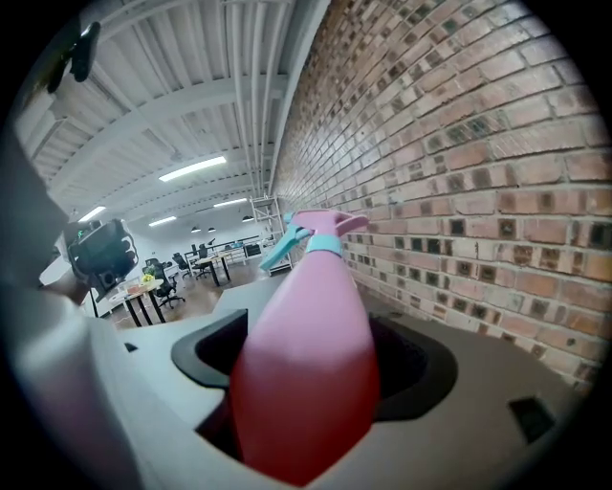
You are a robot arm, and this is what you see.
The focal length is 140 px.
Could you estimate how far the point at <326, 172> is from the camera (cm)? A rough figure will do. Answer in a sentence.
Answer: In this image, the depth of the point at <326, 172> is roughly 93 centimeters.
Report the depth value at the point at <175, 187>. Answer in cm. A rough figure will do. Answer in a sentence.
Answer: In camera coordinates, the point at <175, 187> has a depth of 328 centimeters.
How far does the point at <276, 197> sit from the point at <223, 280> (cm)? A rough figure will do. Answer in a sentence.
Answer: The real-world distance between the point at <223, 280> and the point at <276, 197> is approximately 288 centimeters.
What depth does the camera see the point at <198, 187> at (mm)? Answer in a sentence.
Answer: Measured from the camera, the point at <198, 187> is 3836 millimeters away.
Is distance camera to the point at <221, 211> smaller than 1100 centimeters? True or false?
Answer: True
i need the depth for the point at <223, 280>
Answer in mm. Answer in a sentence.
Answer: In camera coordinates, the point at <223, 280> has a depth of 3850 millimeters.
